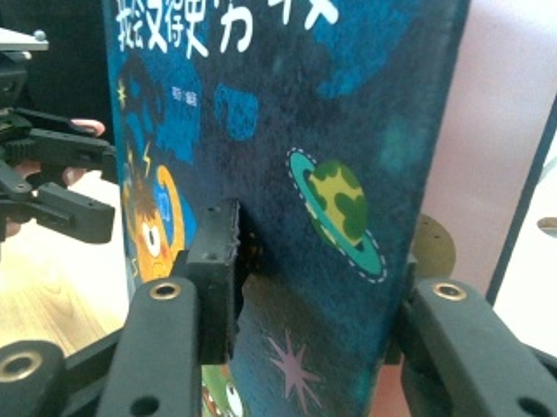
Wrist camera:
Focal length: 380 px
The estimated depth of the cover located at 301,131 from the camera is 7.8cm.
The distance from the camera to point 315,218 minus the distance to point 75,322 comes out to -22.9cm.
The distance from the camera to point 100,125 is 27.2cm.
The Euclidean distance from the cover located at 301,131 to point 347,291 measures 3.4cm.
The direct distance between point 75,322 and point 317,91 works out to 32.1cm.
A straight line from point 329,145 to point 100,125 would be 25.0cm long.
